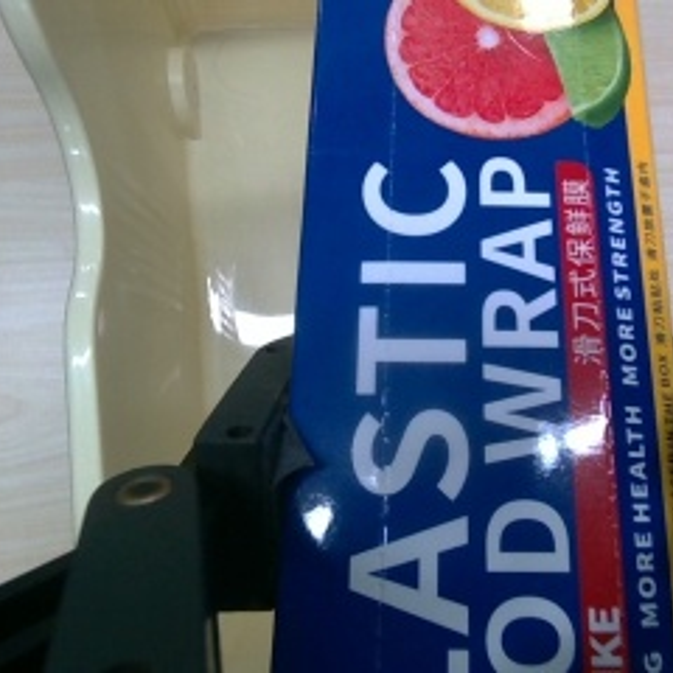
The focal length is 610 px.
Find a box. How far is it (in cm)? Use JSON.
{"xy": [486, 553], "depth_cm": 7.8}
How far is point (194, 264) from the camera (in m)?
0.357
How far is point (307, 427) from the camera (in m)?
0.082
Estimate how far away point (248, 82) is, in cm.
38.0
